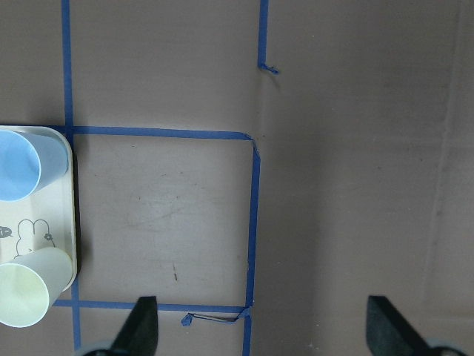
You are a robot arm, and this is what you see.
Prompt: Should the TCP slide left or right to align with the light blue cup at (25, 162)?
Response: Left.

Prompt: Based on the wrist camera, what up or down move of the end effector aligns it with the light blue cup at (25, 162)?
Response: 4.9 cm up.

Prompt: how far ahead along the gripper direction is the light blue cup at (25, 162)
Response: 28.7 cm.

